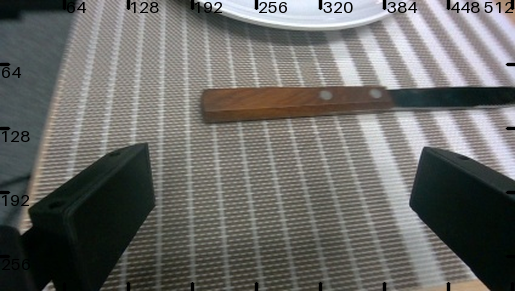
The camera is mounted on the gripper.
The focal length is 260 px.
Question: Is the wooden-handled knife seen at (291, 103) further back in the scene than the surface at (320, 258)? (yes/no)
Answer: Yes.

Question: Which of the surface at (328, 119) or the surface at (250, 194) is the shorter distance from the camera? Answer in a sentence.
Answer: Depth-wise, of the surface at (328, 119) and the surface at (250, 194), the nearer is the surface at (250, 194).

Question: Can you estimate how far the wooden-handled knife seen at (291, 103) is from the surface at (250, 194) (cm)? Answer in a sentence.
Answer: The distance separating the surface at (250, 194) and the wooden-handled knife seen at (291, 103) is roughly 5.1 cm.

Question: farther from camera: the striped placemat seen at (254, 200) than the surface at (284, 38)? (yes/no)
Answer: No.

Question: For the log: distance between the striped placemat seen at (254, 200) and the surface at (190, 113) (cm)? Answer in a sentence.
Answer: Between the striped placemat seen at (254, 200) and the surface at (190, 113), the distance is 5.6 cm.

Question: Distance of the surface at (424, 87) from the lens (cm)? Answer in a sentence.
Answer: Relative to the camera, the surface at (424, 87) sits at a depth of 15.8 cm.

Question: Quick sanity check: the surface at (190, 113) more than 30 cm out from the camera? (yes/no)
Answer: No.

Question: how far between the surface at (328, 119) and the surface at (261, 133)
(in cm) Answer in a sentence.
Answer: A straight line from the surface at (328, 119) to the surface at (261, 133) would be 3.7 cm long.

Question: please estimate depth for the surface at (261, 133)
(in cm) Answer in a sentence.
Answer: From the viewpoint of this photo, the surface at (261, 133) is 13.3 cm away.

